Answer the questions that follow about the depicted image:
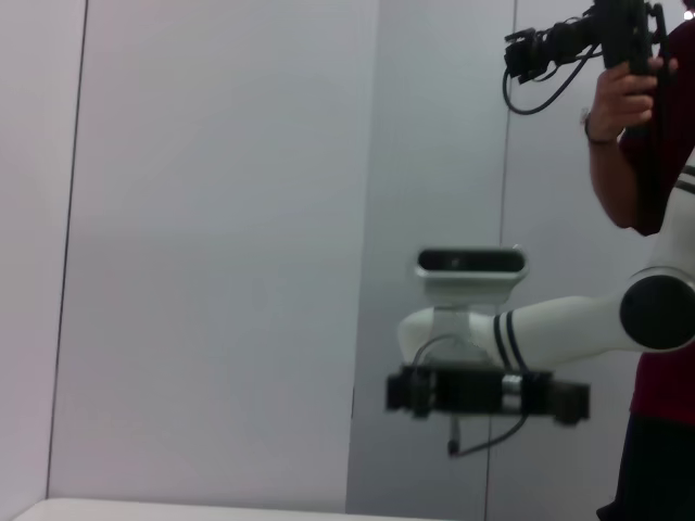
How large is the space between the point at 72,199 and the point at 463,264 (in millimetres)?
504

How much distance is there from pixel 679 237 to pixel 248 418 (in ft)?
1.770

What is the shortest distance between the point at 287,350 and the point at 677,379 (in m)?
0.546

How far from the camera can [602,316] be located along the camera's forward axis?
0.644 metres

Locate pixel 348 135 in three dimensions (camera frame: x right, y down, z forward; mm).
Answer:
(10, -166, 848)

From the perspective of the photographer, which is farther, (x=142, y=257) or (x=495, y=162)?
(x=495, y=162)

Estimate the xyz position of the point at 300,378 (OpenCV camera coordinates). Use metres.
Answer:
(-0.052, 0.147, 0.851)

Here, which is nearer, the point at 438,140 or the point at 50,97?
the point at 50,97

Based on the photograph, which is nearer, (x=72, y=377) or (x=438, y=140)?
(x=72, y=377)

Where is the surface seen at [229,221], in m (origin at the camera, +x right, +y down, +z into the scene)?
(-0.142, -0.054, 0.846)

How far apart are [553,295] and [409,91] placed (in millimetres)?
545

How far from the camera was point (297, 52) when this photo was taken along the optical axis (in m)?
0.844

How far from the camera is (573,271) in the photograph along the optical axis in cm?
145.5

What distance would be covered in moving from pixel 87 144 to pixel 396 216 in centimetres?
74.4

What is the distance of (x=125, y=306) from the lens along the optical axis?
0.845 m

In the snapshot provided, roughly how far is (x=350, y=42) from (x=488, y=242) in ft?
2.343

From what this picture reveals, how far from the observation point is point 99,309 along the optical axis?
84.3cm

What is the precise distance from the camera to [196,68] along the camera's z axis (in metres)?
0.842

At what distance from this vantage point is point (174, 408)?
2.790 feet

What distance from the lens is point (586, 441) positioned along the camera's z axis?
1486mm

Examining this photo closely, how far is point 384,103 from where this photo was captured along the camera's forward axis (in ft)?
4.718
